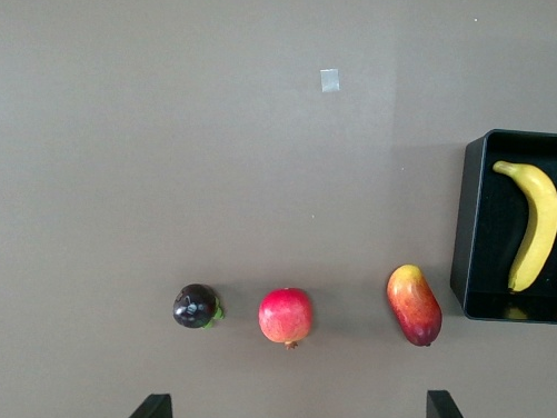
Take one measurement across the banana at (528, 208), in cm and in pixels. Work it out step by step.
Actual size ≈ 15.9 cm
Edge pixels: (523, 164), (537, 275)
Apparent size = √((537 - 523)² + (275 - 164)²) = 112 px
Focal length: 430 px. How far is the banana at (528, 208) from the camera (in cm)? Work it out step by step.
Distance = focal length · actual size / apparent size = 430 · 15.9 / 112 = 61.0 cm
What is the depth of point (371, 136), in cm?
61.3
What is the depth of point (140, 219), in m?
0.632
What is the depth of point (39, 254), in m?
0.641
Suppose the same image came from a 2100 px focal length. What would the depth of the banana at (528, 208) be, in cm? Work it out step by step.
Distance = focal length · actual size / apparent size = 2100 · 15.9 / 112 = 298.1 cm
